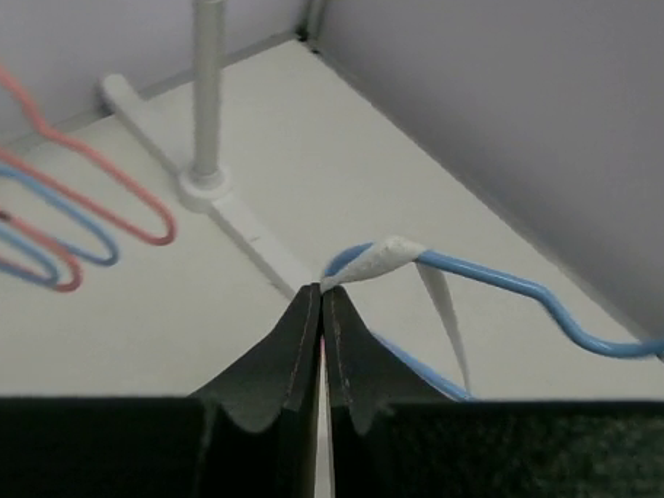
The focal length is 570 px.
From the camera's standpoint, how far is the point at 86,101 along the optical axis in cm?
65.8

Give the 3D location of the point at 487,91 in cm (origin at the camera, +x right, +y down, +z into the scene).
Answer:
(19.3, -19.7, 70.5)

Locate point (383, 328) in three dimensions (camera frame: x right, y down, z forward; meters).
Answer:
(0.053, 0.082, 0.595)

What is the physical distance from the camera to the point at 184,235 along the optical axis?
601 millimetres

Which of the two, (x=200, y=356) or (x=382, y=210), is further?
(x=382, y=210)

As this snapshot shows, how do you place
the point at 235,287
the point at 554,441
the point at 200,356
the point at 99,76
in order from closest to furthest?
the point at 554,441 < the point at 200,356 < the point at 235,287 < the point at 99,76

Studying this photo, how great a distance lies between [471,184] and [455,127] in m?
0.080

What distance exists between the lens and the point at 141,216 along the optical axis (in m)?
0.602

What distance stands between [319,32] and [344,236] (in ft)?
1.240

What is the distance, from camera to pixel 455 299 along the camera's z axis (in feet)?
2.085

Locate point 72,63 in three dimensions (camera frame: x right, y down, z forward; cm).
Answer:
(-28.1, -20.1, 60.6)

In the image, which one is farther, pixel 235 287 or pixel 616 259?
pixel 616 259

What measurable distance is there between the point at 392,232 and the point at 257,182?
0.548 ft

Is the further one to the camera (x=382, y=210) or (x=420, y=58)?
(x=420, y=58)

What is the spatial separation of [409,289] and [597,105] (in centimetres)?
28.7

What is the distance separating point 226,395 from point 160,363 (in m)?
0.473

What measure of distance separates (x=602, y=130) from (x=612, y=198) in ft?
0.278

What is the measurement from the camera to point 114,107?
65.8cm

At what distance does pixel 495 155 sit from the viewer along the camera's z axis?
744 millimetres

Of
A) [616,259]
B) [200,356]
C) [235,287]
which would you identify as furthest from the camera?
[616,259]

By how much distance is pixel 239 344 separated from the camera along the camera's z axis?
0.549 m

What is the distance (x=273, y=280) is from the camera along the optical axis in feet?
1.934

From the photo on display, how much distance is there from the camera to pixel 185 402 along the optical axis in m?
0.035
